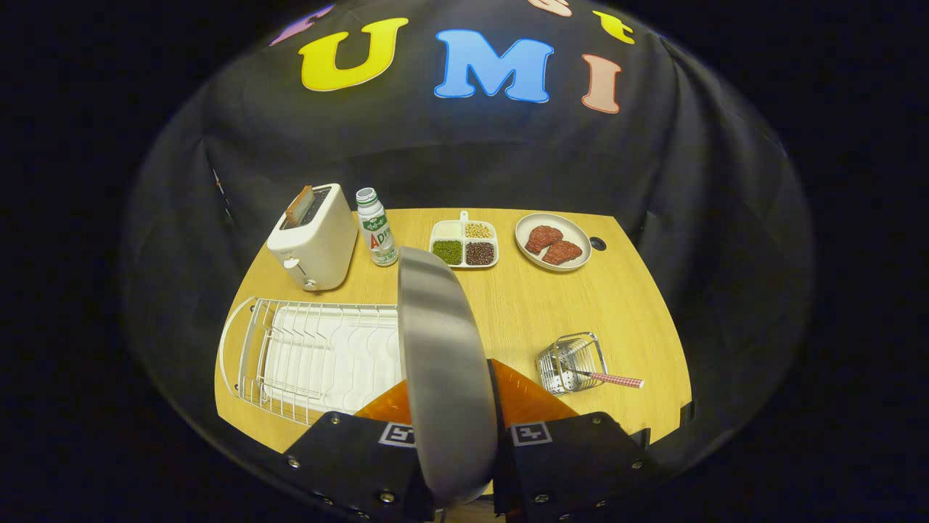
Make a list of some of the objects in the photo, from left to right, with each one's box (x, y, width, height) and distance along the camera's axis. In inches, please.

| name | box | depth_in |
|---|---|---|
| white dish rack | [219, 298, 183, 128] | 13.0 |
| white toaster | [266, 184, 92, 107] | 13.7 |
| bread slice | [285, 185, 30, 41] | 14.3 |
| white bottle | [356, 187, 42, 80] | 16.7 |
| white divided plate | [429, 211, 70, 58] | 22.8 |
| white divided plate | [515, 213, 77, 59] | 23.6 |
| brown meat patty | [525, 225, 38, 29] | 22.7 |
| metal wire basket | [536, 332, 72, 63] | 13.9 |
| brown meat patty | [542, 240, 40, 25] | 21.4 |

